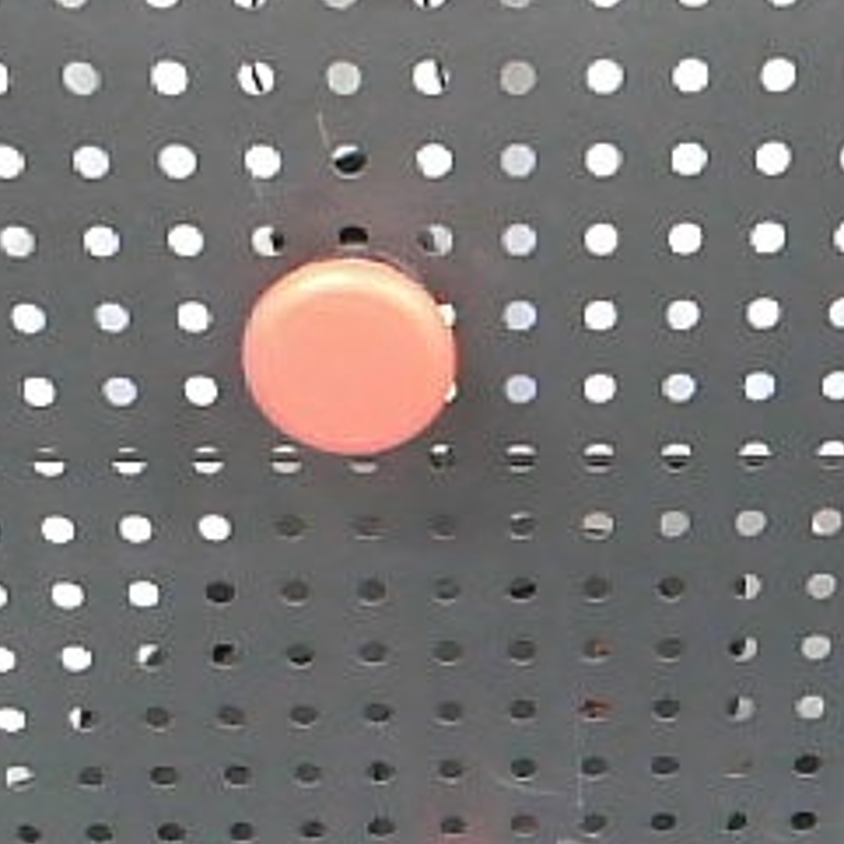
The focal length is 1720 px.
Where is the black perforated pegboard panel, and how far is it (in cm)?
(313, 429), 31.9 cm
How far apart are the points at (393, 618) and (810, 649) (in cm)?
8.9
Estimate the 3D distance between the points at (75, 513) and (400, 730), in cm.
8.5
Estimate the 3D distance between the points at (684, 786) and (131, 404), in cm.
14.8
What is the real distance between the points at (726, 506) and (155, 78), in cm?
13.9
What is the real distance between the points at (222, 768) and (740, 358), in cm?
14.7
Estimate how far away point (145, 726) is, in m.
0.37
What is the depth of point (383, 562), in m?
0.36
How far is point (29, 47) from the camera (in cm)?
30.9
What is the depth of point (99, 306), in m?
0.33
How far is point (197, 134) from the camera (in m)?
0.32
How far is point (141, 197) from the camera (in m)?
0.32
